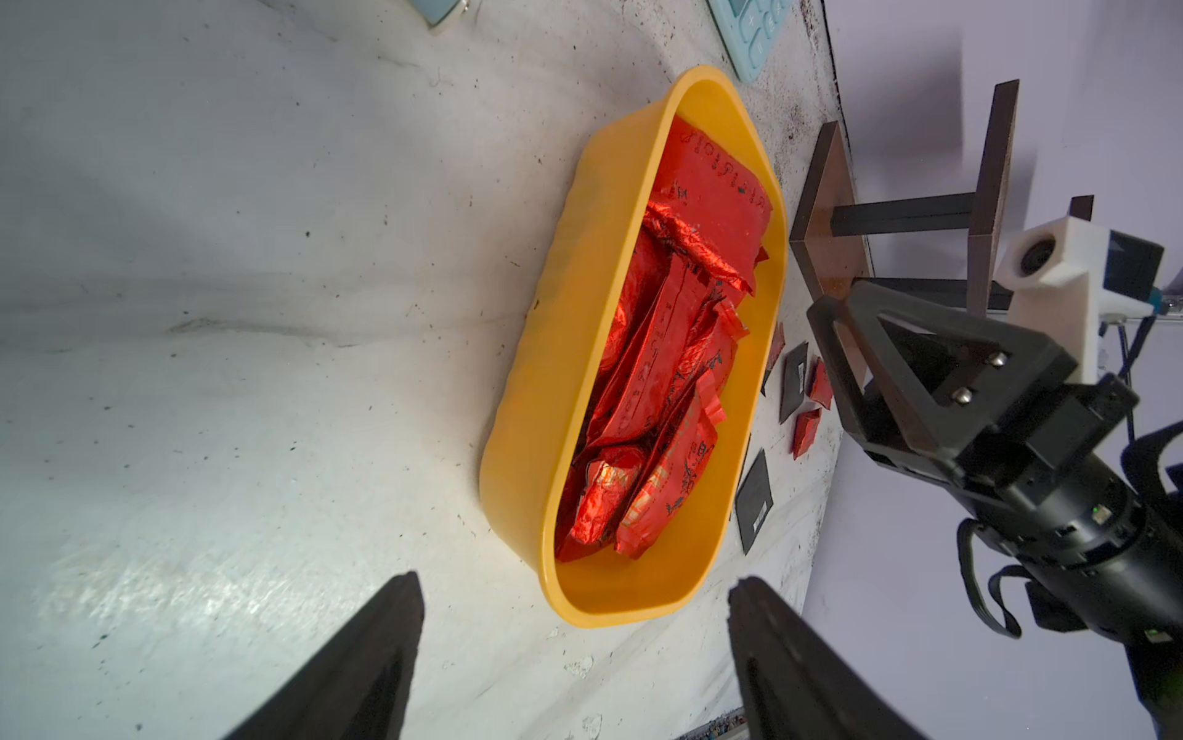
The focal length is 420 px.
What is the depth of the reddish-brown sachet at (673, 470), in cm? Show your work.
Physical size: about 10.9 cm
Edges: (632, 558), (715, 383)
Apparent size = sqrt((715 - 632)^2 + (558 - 383)^2) = 194 px
Distance = focal length * physical size / apparent size = 420 * 10.9 / 194 = 23.6 cm
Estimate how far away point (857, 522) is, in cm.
74.0
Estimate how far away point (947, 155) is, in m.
0.527
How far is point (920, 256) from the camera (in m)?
0.705
